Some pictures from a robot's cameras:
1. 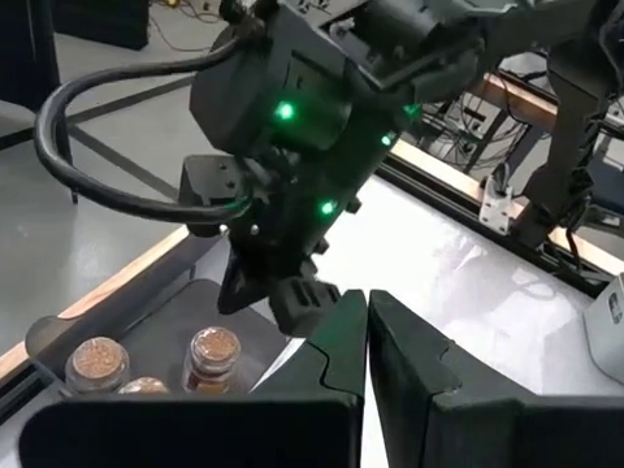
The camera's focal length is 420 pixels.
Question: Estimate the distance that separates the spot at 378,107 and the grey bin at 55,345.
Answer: 30.9 cm

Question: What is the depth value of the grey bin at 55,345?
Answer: 34.1 cm

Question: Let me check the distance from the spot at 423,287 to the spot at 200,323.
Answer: 28.6 cm

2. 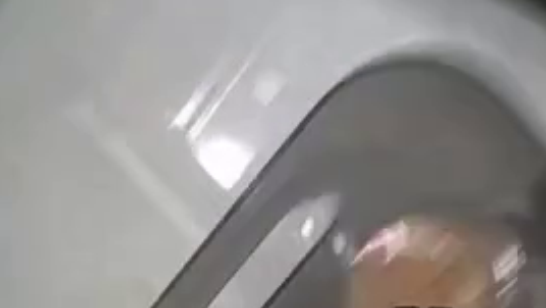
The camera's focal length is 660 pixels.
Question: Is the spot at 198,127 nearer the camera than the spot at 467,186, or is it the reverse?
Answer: the spot at 467,186

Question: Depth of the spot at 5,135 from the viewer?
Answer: 33.6 cm

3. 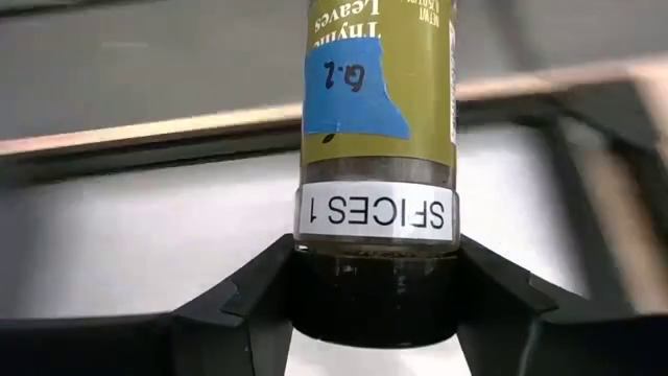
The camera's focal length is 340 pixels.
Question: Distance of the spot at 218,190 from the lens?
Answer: 25.5 cm

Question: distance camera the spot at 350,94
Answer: 8.6 cm

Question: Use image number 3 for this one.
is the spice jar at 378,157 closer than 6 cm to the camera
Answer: no

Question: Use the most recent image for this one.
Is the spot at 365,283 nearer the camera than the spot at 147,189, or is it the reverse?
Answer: the spot at 365,283

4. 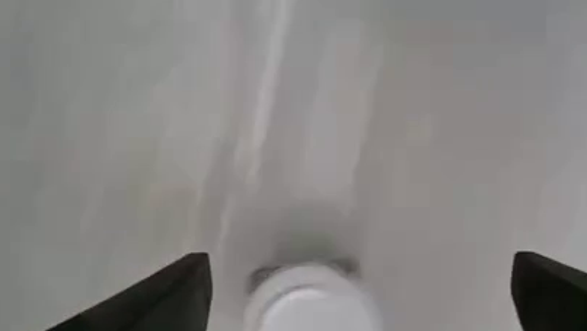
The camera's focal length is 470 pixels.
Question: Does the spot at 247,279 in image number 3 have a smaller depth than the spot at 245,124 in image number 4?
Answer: yes

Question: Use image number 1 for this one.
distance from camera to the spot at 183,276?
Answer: 43.6 cm

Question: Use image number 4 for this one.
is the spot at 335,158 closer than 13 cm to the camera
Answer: no

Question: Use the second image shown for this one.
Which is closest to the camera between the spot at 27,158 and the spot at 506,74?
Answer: the spot at 506,74

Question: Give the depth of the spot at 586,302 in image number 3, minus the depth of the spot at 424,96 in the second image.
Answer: -15.0 cm

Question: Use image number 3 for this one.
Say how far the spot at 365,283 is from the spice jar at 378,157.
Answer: 3.0 cm

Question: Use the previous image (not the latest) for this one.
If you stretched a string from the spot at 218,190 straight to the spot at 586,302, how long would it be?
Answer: 23.7 cm

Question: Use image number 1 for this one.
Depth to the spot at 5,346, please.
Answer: 112.2 cm

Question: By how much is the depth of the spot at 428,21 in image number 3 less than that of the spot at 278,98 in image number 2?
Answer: 15.9 cm

